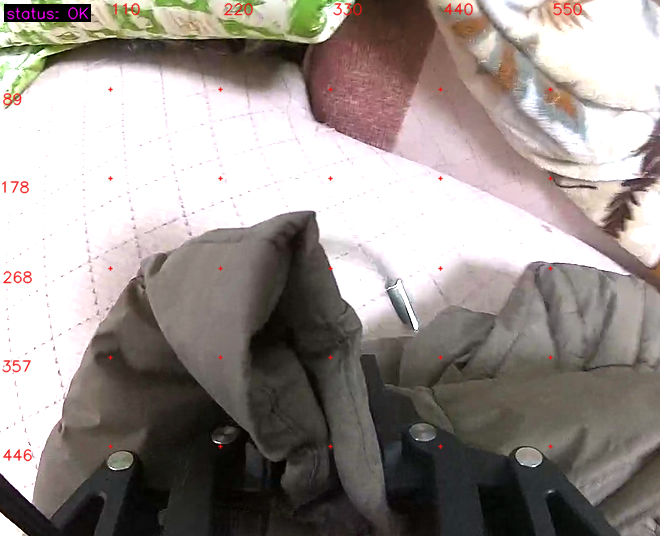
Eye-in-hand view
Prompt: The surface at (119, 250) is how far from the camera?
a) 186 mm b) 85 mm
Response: a)

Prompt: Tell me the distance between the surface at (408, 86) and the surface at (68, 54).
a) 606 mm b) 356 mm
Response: b)

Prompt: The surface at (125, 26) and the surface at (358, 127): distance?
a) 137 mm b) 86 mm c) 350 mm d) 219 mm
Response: d)

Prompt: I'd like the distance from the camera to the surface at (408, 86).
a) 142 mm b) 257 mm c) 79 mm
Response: b)

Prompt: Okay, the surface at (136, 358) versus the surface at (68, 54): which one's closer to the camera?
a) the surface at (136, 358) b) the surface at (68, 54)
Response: a)

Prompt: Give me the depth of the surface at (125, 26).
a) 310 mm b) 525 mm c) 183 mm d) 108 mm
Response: c)

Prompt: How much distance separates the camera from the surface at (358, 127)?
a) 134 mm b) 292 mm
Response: b)

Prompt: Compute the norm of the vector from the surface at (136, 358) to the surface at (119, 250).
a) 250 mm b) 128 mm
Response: b)

